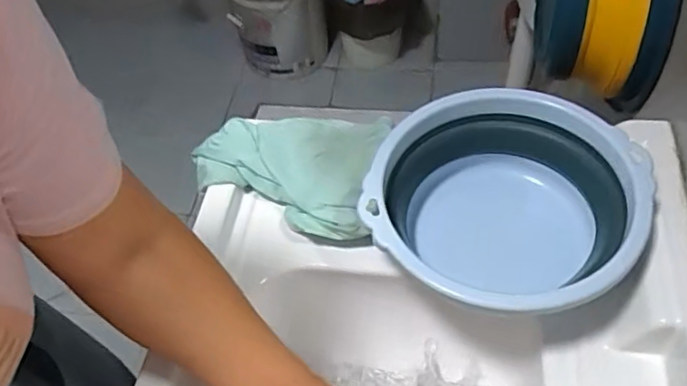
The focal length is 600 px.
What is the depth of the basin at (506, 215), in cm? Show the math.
Edge pixels: (357, 202), (656, 200)
Physical size ~ 27.4 cm
Size in the image = sqrt((656 - 357)**2 + (202 - 200)**2) = 299 px
Distance = focal length * physical size / size in the image = 600 * 27.4 / 299 = 55.0 cm
